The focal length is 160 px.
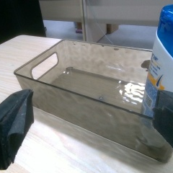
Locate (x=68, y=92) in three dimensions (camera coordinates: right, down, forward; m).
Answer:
(-0.024, 0.007, 0.210)

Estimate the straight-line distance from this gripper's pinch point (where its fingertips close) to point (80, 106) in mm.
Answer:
107

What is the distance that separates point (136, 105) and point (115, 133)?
0.307 ft

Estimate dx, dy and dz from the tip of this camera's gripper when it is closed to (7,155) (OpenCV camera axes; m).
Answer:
(-0.038, 0.022, -0.045)

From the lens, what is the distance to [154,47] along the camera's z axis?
0.519ft

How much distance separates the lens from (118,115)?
18.7 centimetres

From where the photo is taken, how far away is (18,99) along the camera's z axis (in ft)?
0.265

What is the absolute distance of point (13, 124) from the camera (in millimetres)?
72

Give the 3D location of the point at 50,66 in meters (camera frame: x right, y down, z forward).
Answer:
(-0.099, -0.054, 0.420)

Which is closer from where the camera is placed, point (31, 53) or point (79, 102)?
point (79, 102)

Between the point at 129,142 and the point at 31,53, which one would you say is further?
the point at 31,53

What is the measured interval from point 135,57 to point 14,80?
0.934 feet

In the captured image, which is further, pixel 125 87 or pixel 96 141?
pixel 125 87

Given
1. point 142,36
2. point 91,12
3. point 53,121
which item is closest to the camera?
point 53,121

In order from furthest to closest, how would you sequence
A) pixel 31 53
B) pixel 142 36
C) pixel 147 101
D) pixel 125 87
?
pixel 142 36 > pixel 31 53 > pixel 125 87 > pixel 147 101

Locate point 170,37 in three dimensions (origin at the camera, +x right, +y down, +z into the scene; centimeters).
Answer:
(7.0, -4.1, 13.4)

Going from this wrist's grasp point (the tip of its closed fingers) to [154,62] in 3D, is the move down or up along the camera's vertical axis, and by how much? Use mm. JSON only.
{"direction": "up", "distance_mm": 33}

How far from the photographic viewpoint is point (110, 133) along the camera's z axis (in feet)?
0.727

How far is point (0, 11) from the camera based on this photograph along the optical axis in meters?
1.029

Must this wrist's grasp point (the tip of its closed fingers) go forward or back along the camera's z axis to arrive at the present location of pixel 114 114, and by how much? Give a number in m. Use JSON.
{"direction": "forward", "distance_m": 0.078}

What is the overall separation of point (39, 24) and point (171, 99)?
55.68 inches

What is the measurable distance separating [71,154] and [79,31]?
2309mm

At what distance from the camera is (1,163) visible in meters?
0.066

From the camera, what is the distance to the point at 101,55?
1.118 ft

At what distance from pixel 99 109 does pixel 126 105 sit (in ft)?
0.343

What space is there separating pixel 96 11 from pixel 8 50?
1273mm

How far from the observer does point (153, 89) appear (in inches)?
6.82
